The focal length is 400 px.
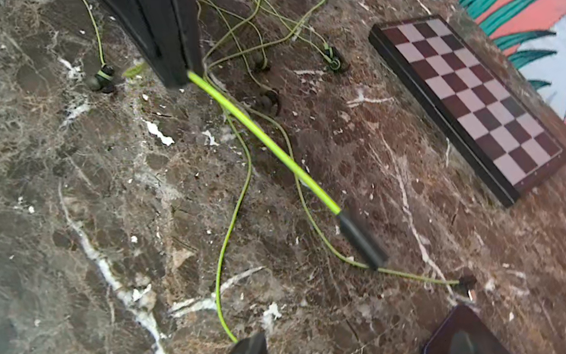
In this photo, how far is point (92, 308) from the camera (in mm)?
302

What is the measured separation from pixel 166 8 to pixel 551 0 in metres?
0.67

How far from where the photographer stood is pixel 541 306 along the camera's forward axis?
0.38m

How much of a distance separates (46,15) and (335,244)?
1.147 feet

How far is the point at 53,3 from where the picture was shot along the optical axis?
0.43 meters

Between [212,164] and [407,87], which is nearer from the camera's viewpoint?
[212,164]

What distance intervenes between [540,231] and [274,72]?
352mm

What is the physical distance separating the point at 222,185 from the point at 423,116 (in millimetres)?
266

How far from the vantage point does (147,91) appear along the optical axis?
0.40 meters

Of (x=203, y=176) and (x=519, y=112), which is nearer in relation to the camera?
(x=203, y=176)

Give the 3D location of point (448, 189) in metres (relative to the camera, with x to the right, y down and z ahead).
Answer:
(0.187, 0.013, 0.426)

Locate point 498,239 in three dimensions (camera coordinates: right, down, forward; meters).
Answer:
(0.235, 0.063, 0.407)

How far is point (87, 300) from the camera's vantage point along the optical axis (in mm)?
304

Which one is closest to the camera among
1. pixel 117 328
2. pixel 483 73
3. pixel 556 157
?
pixel 117 328

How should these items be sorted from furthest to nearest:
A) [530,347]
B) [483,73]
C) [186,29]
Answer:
[483,73] > [530,347] > [186,29]

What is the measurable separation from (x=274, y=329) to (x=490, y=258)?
9.11 inches

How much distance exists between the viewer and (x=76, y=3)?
0.44m

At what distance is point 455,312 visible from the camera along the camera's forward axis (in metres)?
0.34

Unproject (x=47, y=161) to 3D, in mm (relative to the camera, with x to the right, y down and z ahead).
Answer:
(-177, -15, 348)

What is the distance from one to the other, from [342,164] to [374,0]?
1.067 ft

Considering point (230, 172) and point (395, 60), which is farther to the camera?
point (395, 60)

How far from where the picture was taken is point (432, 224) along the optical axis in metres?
0.40

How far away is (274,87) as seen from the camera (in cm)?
44.5
